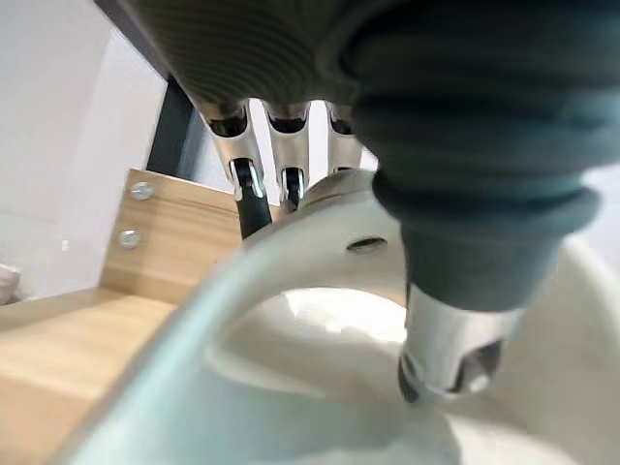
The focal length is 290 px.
Is it the point at (526, 316) or the point at (10, 359) that's farther from the camera?
A: the point at (10, 359)
B: the point at (526, 316)
Answer: B
What's the distance to the point at (445, 417) from the camera position?
A: 42.6 centimetres
B: 10.3 centimetres
C: 86.6 centimetres
D: 21.0 centimetres
Answer: B
12 centimetres — is the point at (268, 73) closer than that to the camera?
A: Yes
B: No
Answer: A
Range to the point at (424, 294)?
A: 7.3 centimetres
B: 27.2 centimetres
C: 14.1 centimetres
D: 3.8 centimetres
Answer: A
